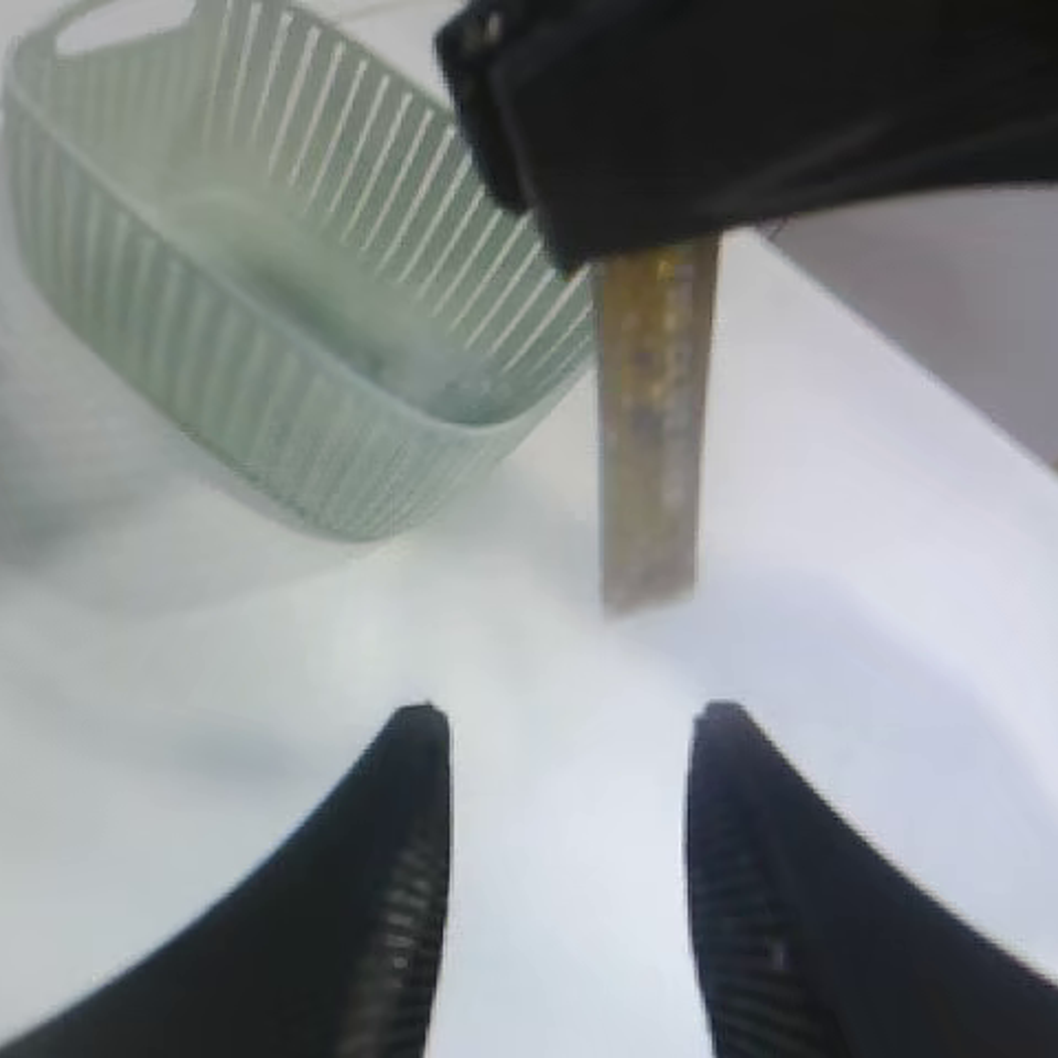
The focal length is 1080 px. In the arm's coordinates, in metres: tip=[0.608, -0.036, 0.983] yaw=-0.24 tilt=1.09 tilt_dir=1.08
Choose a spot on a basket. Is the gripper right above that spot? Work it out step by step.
Basket: pixel (265, 375)
Going straight down, the gripper lands: below the image
Offset right in the image ≈ -0.026 m
Offset up in the image ≈ 0.195 m
Image right, in the arm's axes = (cos(yaw), sin(yaw)) = (cos(-0.24), sin(-0.24)) = (0.971, -0.238)
Image up, in the arm's axes = (-sin(yaw), cos(yaw)) = (0.238, 0.971)
Move = offset right × image right + offset up × image up = -0.026 × (0.971, -0.238) + 0.195 × (0.238, 0.971) = (0.021, 0.196) m
Goal = tip + move = (0.608, -0.036) + (0.021, 0.196) = (0.629, 0.160) m
Distance to move = √(0.021² + 0.196²) = 0.197 m
Lined up (within 0.02 m)? 0.197 ≥ 0.02, so no
